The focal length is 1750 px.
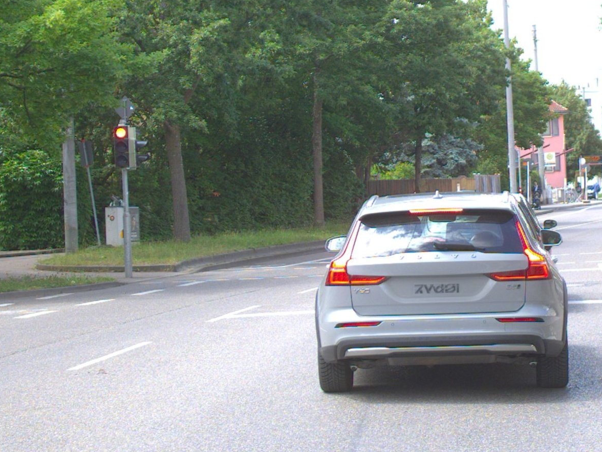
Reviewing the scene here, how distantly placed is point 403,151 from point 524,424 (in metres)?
63.9

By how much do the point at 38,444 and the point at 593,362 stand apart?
18.6 feet

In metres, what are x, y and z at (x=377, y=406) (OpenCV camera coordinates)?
(0.54, 1.28, 12.48)

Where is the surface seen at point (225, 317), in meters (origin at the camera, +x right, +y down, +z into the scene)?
(-1.00, 1.21, 23.37)

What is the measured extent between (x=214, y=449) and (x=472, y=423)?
1853 mm

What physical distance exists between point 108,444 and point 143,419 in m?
1.16

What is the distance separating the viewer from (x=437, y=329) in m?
12.2

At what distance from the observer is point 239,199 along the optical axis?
59.2m

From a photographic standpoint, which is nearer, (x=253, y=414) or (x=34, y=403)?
(x=253, y=414)

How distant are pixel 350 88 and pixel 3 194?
48.4 feet

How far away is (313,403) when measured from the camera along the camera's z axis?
12.9 m

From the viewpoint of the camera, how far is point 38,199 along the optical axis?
51.6 metres

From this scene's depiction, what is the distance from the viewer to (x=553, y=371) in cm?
1270

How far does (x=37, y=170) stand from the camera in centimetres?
5135

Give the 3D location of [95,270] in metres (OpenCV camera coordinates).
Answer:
(-4.73, 1.02, 40.70)

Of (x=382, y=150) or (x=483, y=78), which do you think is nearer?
(x=483, y=78)

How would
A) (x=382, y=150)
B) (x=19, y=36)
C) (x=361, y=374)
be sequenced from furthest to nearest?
(x=382, y=150) → (x=19, y=36) → (x=361, y=374)

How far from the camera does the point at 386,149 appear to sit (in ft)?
244

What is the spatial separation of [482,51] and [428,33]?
10553mm

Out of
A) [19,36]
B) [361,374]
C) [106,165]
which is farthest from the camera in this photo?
[106,165]

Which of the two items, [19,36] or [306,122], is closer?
[19,36]

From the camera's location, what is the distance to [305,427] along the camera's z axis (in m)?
11.6

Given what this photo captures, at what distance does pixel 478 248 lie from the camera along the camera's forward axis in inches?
549
